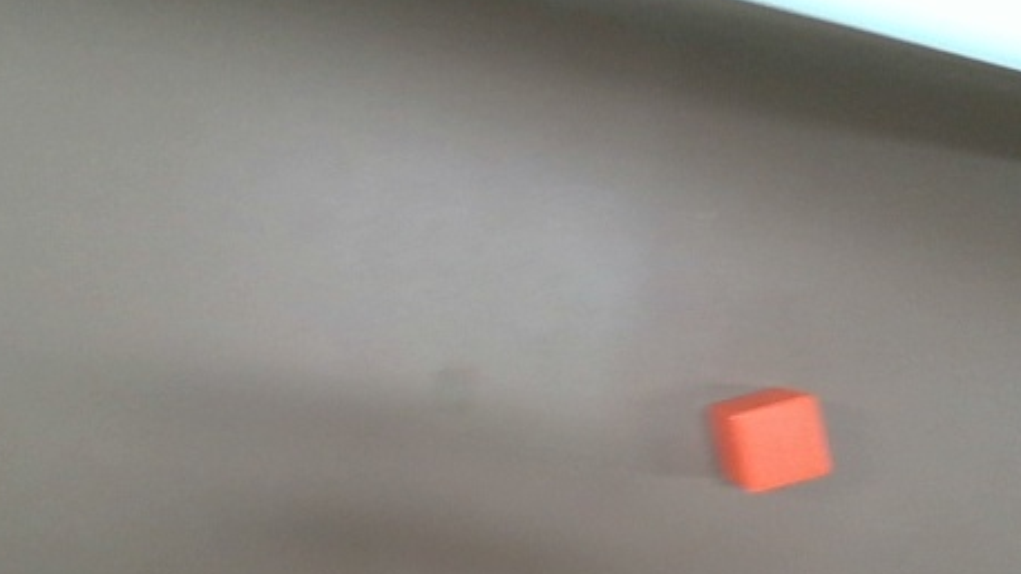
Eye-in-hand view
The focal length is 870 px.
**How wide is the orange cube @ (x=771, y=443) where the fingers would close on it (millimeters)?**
66 mm

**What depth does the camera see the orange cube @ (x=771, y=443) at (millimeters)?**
515 mm

